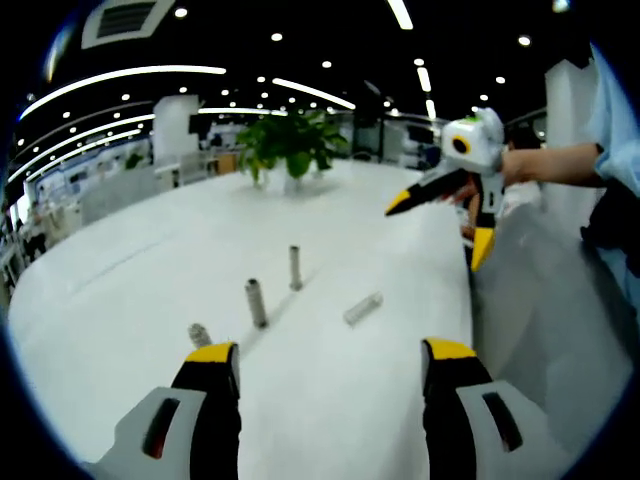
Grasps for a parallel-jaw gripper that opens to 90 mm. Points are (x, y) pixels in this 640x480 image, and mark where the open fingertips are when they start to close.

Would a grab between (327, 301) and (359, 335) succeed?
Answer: No

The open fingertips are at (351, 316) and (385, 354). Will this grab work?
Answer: No

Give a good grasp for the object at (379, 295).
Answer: [[356, 299], [376, 315]]

